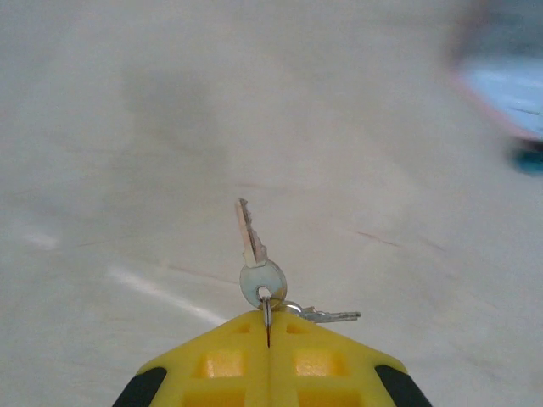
> Tell me how far it is between the spot at pixel 217,19 and the spot at pixel 538,234. (in cm)
The distance is about 23.6 centimeters.
> Between the spot at pixel 232,331 and the spot at pixel 414,227, what's the distance? (in cm)
14.3 centimeters
> Camera-to-spot at pixel 145,172 range? (in cm)
Its depth is about 13.9 centimeters.
> Is the spot at pixel 232,331 nearer than 11 centimeters to the camera or not? Reply YES or NO.
YES.
> Give the depth of the spot at pixel 372,310 relative to the camera. (in cm)
About 19.6 centimeters.
> What's the depth of the spot at pixel 538,234 in this frame? (in cm)
Depth: 21.7 centimeters.
> What is the Euclidean distance between the spot at pixel 372,310 and the spot at pixel 145,172? (in cm)
It comes to 14.8 centimeters.
